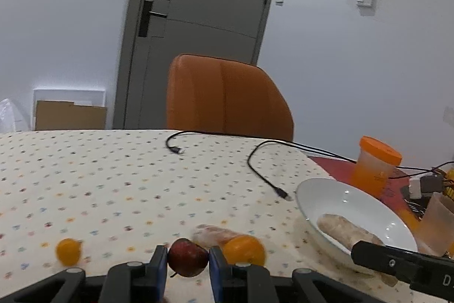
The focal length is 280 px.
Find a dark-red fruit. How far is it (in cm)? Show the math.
Pixel: (188, 257)
Edge pixels: (177, 274), (195, 243)
Apparent span = sqrt((195 - 177)^2 + (274 - 243)^2) = 36 px
Real span: about 1.9 cm
Distance from the camera = focal length * real span / apparent span = 280 * 1.9 / 36 = 14.8 cm
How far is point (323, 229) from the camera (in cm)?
21.0
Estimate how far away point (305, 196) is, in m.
0.370
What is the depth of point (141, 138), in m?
0.507
